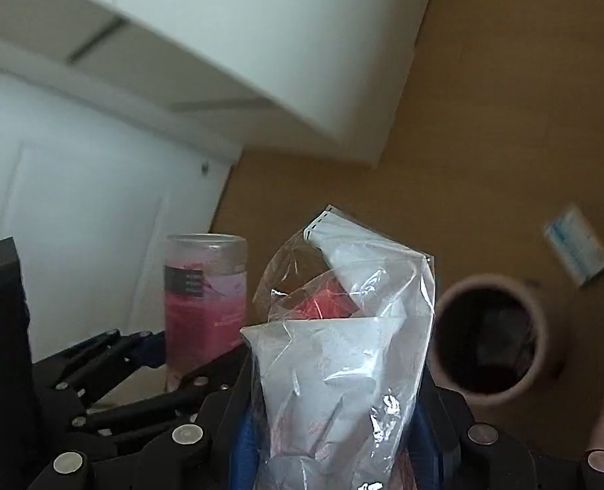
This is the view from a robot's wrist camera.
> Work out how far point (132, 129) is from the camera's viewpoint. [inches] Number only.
42.5
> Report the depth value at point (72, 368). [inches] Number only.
8.1
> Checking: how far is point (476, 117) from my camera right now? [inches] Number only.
31.2
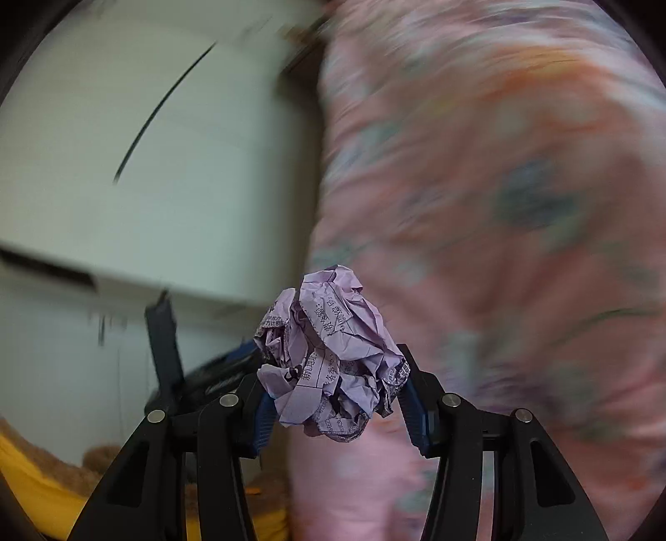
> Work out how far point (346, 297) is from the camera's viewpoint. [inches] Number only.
3.8
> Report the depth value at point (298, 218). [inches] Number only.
48.4
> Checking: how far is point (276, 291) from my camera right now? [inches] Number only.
41.6
